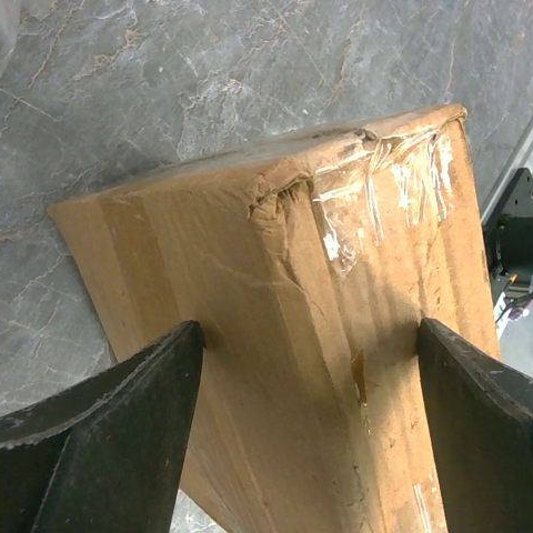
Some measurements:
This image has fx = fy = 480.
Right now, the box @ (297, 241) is 47 millimetres from the gripper tips.
